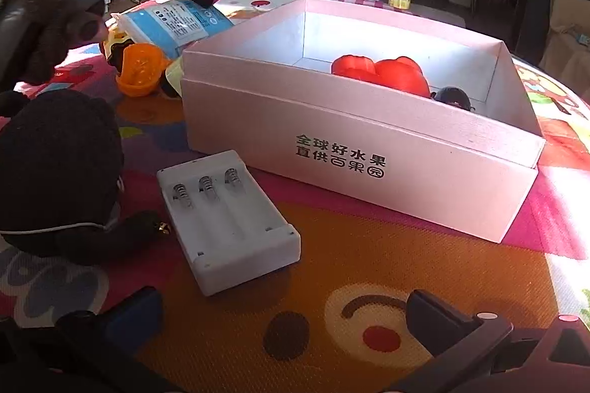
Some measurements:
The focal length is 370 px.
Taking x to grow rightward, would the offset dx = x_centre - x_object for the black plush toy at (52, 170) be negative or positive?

positive

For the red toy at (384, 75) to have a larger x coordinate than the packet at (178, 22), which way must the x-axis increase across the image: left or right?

right

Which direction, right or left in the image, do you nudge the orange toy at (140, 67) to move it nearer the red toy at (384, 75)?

right

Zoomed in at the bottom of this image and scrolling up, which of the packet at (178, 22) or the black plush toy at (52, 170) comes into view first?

the black plush toy

